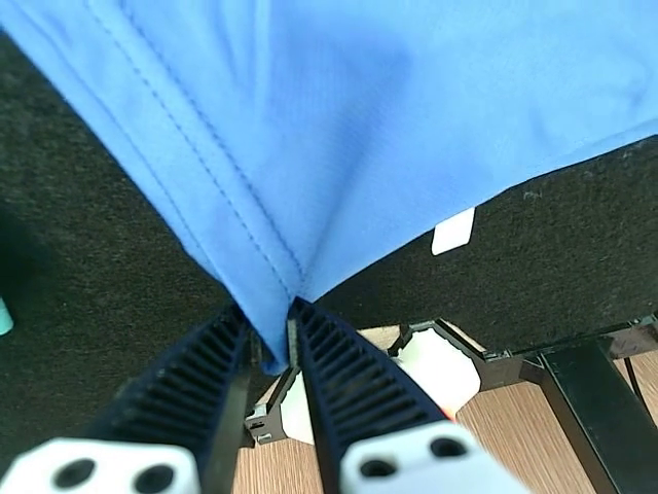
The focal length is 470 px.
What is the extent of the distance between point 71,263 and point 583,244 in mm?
220

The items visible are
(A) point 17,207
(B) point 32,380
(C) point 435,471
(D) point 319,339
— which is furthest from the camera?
(B) point 32,380

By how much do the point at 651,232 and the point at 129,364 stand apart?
0.829ft

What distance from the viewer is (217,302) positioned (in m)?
0.201

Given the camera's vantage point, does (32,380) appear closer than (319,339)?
No

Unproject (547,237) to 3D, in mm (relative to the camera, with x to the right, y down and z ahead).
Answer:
(103, -2, 211)

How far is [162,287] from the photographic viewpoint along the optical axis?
19.1 centimetres

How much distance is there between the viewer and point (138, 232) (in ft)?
0.563

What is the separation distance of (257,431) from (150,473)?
0.690ft

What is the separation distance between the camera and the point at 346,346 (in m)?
0.109

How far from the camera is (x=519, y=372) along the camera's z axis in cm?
28.1

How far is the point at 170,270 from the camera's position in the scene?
0.185m

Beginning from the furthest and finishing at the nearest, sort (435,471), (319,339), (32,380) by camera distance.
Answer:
(32,380) → (319,339) → (435,471)

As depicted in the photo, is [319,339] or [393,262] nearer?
[319,339]

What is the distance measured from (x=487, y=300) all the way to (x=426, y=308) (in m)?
0.031

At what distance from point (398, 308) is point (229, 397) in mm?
144

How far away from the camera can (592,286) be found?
24.1cm

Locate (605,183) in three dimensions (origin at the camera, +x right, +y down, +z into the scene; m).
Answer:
(0.120, -0.024, 0.195)

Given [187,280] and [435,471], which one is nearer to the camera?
[435,471]

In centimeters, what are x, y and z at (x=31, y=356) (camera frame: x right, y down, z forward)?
(-12.7, 5.1, 20.8)

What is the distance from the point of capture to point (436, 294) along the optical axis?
0.226 m

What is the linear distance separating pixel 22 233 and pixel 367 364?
0.444 feet

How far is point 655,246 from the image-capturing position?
228 mm
